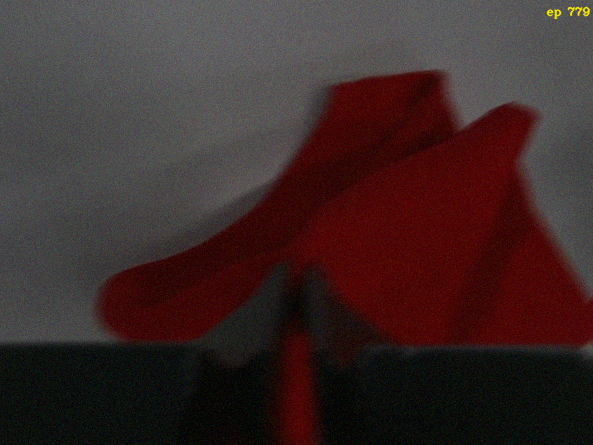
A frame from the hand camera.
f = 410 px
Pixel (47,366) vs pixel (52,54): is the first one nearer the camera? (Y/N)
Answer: Y
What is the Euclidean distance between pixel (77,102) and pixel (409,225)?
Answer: Around 0.165 m
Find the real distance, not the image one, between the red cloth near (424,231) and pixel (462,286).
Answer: Around 0.052 m
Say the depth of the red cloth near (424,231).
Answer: Around 0.187 m
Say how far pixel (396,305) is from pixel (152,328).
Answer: Around 0.111 m
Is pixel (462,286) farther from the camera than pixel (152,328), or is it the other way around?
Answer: Pixel (462,286)
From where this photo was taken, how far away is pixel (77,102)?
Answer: Around 0.191 m
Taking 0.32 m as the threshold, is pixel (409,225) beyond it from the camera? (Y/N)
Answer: N
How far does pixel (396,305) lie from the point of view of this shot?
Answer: Around 0.191 m
